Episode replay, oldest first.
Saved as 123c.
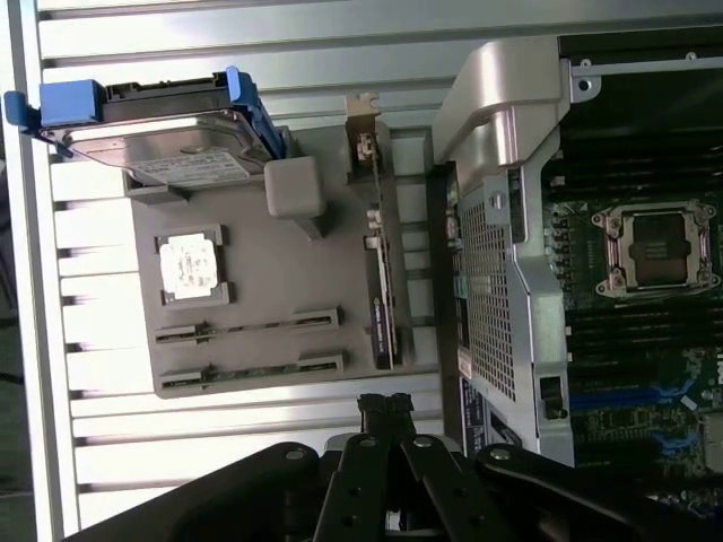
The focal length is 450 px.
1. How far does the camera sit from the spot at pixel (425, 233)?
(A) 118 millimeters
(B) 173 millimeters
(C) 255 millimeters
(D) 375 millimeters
(D)
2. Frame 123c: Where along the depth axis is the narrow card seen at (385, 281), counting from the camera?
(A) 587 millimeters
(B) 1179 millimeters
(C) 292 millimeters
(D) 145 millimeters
(C)
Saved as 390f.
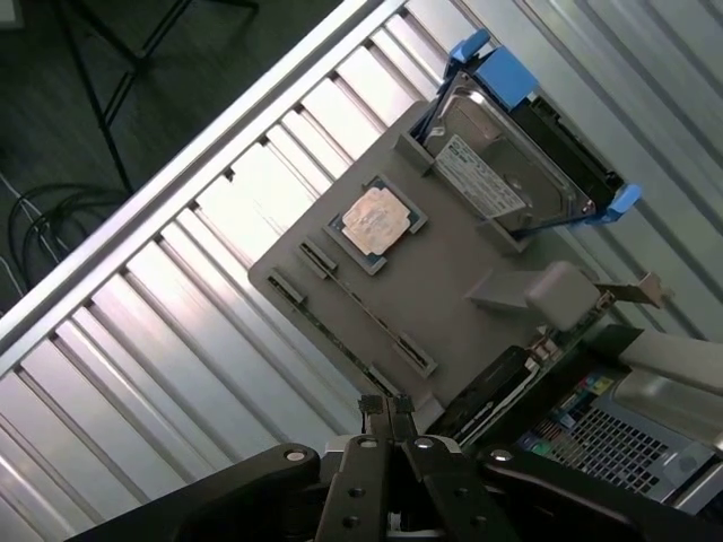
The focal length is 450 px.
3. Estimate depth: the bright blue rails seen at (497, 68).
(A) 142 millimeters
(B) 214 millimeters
(B)
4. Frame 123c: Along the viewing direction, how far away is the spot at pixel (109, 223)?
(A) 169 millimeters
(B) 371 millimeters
(B)
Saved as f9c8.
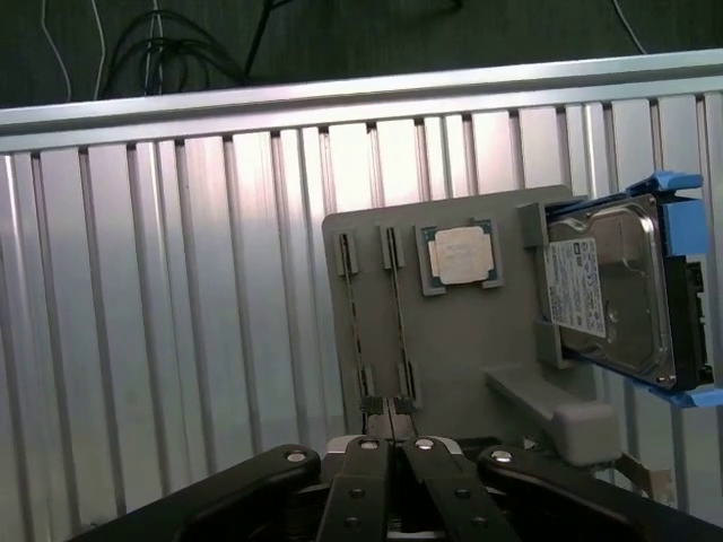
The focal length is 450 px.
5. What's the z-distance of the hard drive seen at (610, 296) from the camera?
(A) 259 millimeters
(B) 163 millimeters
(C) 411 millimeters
(A)
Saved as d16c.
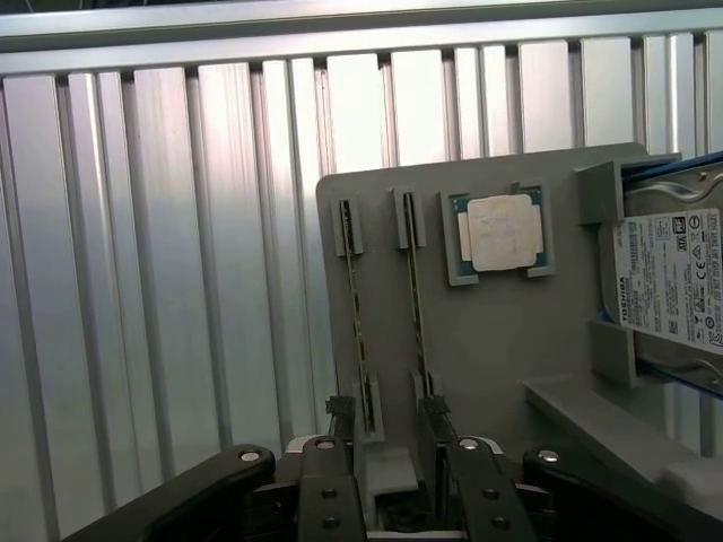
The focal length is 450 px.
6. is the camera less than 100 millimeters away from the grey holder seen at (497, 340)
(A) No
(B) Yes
(A)
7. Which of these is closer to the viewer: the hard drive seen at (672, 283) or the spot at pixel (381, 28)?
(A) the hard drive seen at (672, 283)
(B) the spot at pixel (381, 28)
(A)
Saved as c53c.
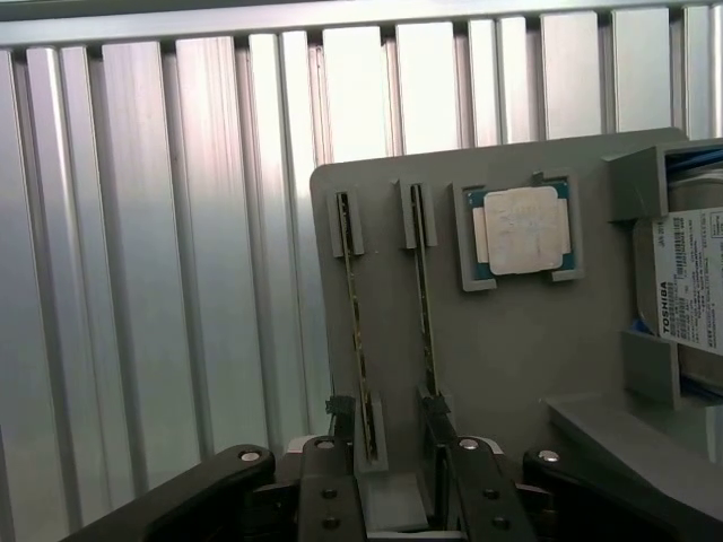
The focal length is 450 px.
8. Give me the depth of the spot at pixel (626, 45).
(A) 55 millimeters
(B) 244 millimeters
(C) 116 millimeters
(B)
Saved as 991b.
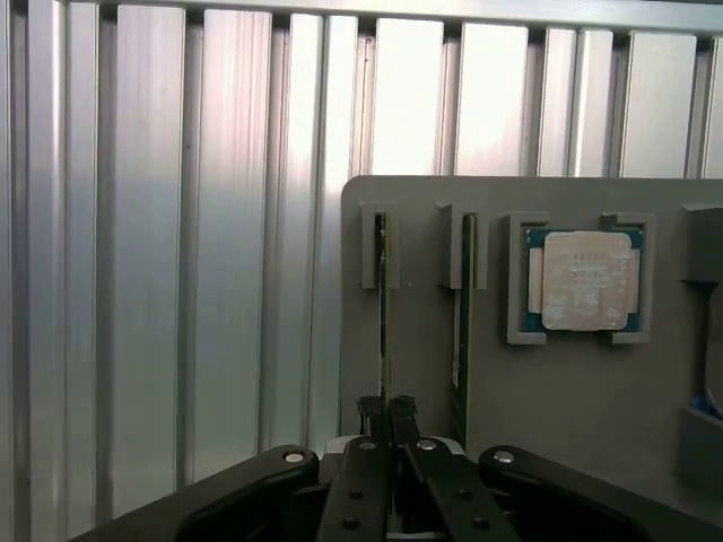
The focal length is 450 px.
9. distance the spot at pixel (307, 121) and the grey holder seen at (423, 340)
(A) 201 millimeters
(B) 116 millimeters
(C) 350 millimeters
(B)
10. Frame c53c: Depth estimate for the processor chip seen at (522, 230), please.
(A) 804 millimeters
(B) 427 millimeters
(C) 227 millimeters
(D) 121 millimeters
(C)
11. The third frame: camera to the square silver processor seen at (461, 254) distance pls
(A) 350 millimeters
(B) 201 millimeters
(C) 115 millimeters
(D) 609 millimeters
(A)
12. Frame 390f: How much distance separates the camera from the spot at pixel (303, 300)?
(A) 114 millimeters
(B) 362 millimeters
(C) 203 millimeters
(B)
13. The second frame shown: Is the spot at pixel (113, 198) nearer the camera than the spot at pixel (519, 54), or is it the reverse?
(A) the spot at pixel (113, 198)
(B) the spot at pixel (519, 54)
(B)
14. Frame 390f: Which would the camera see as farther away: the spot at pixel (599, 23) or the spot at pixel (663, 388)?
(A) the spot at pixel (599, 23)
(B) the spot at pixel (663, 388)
(A)
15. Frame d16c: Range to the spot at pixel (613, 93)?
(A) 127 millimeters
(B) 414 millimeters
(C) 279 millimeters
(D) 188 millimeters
(C)
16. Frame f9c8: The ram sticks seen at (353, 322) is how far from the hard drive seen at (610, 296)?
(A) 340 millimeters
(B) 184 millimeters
(B)
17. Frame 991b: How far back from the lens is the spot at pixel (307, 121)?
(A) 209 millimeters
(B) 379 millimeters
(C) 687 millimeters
(A)
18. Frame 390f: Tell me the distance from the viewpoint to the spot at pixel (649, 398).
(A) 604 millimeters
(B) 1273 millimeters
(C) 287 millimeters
(C)
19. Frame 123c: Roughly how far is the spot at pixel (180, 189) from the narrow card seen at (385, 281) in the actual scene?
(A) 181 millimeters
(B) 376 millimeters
(A)
